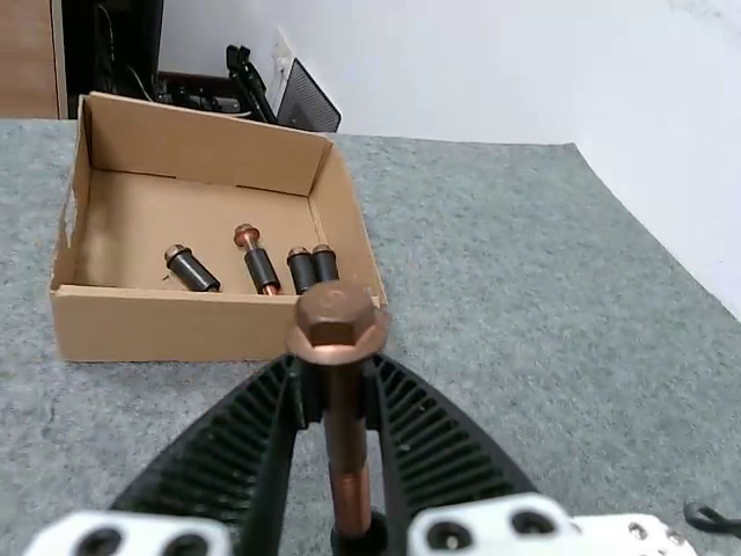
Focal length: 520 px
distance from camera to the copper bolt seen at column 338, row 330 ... 11 cm.
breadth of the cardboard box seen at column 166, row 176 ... 20 cm.
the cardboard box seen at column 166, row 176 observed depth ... 45 cm.
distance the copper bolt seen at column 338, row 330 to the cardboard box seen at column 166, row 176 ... 39 cm.
